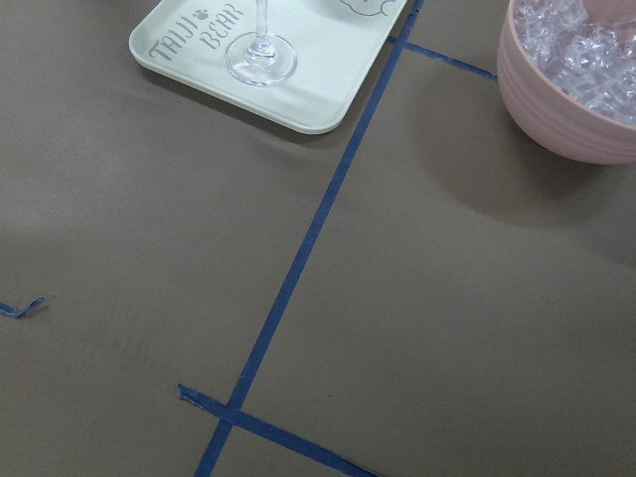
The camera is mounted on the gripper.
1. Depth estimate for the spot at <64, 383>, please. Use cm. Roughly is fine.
32
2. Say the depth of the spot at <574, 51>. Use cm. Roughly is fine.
40
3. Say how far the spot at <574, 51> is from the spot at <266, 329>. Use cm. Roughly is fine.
36
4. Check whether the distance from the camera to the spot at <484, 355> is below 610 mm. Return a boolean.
True
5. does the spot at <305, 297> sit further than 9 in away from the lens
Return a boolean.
True
